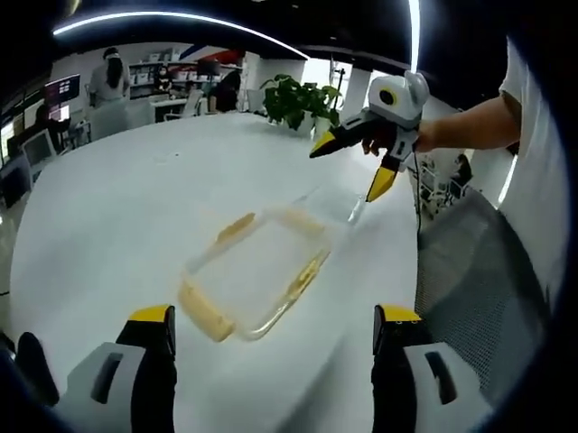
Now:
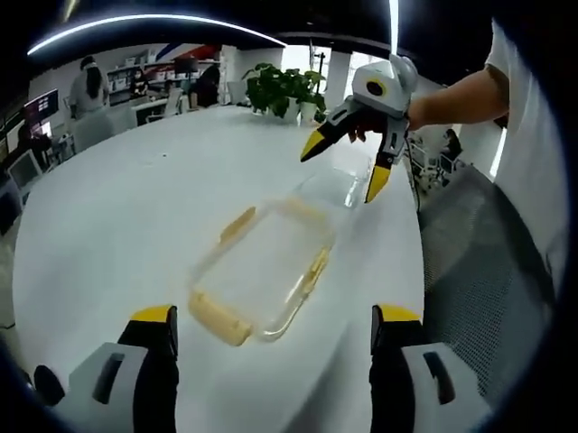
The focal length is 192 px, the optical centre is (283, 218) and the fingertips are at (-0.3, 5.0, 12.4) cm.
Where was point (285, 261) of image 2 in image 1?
[277, 268]
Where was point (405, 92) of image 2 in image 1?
[417, 105]
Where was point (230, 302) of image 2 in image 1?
[220, 299]
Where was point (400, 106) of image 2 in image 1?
[409, 116]
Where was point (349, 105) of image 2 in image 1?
[363, 115]
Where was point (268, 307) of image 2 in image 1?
[255, 308]
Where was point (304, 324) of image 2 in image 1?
[287, 328]
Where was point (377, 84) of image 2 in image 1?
[388, 93]
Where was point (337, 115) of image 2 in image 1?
[351, 121]
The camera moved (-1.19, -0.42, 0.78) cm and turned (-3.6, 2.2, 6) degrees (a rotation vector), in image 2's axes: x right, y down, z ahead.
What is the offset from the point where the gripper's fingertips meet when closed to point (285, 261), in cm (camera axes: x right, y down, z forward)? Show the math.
In image 1: (277, 268)
Lens distortion: small
Corrected for the turn = (277, 268) rotated by (3.6, -2.2, -6) degrees = (274, 256)
Disparity in x = 274 - 285 = -11 px
Pixels from centre = 274 - 283 = -9 px
Depth = (focal length × move right - pixels from centre × move ahead) / disparity = (192 × (-1.19) - (-9) × 0.78) / (-11) = (-228.48 - (-7.02)) / (-11) = -221.46 / (-11) = 20.1 cm
Right of the camera = (x - centre x) × depth / focal length = (285 - 283) × 20.1 / 192 = 0.2 cm
Down from the camera = (y - centre y) × depth / focal length = (261 - 218) × 20.1 / 192 = 4.5 cm
Offset = (right, down, depth) - fingertips = (0.2, 4.5, 20.1) - (-0.3, 5.0, 12.4) = (0.5, -0.5, 7.7) cm
Between the fingers? no
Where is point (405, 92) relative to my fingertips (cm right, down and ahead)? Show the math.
In image 1: (417, 105)
Lens distortion: too large to triangulate
Estimated depth ≈ 16.4 cm
Right of the camera ≈ 15.6 cm
Down from the camera ≈ -16.0 cm
Offset = (right, down, depth) - fingertips = (15.6, -16.0, 16.4) - (-0.3, 5.0, 12.4) = (15.9, -21.0, 4.0) cm
Between the fingers? no
